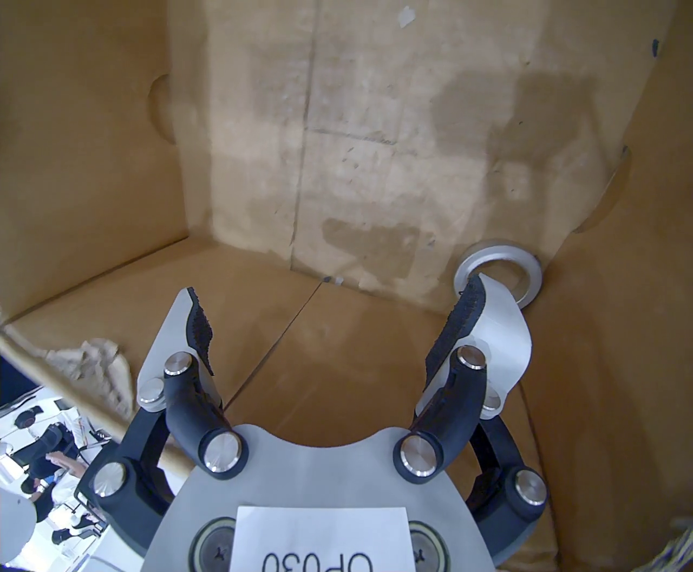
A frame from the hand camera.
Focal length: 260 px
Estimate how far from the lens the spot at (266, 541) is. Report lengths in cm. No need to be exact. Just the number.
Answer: 6
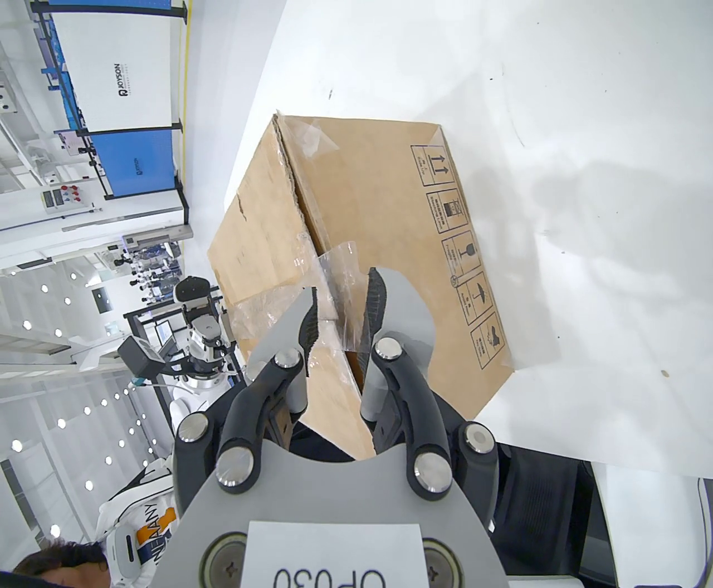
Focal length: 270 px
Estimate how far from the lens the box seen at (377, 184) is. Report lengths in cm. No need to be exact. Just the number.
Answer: 18
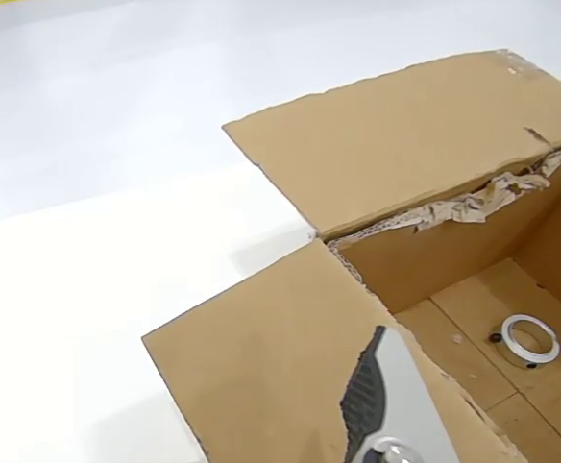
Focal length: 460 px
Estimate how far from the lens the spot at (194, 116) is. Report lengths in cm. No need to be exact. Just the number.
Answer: 178
